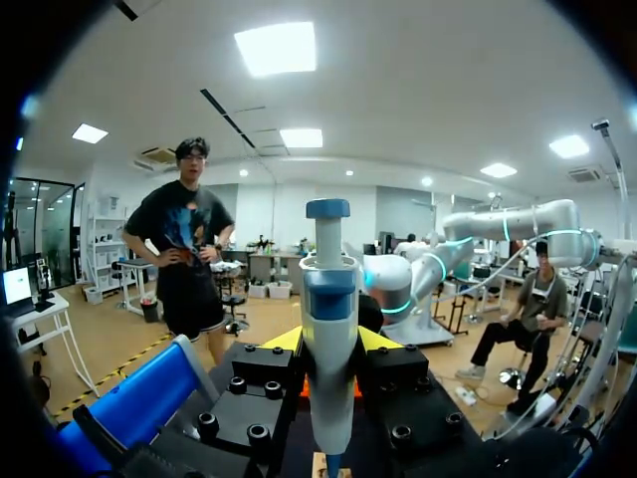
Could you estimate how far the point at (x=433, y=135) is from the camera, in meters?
2.380 m.
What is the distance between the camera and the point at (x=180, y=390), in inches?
6.8 in.
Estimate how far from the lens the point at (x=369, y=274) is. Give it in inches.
16.5 in.
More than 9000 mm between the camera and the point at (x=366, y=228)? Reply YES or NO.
NO.
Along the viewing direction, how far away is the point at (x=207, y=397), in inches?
8.6 in.
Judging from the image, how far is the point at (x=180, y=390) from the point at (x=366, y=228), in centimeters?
541.1 cm.
